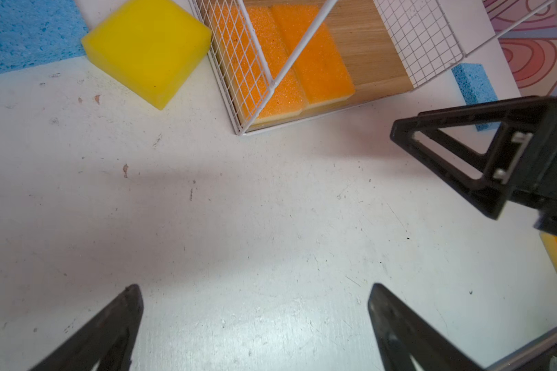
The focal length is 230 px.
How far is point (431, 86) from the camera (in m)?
0.39
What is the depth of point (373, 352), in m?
0.23
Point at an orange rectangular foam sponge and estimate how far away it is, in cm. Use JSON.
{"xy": [320, 67], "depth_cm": 25.8}
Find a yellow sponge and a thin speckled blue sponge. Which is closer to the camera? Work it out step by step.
Yellow sponge: at (148, 45), depth: about 20.0 cm
Thin speckled blue sponge: at (4, 22), depth: about 17.7 cm
Depths: 17.7 < 20.0
Closer: thin speckled blue sponge
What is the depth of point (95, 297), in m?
0.16
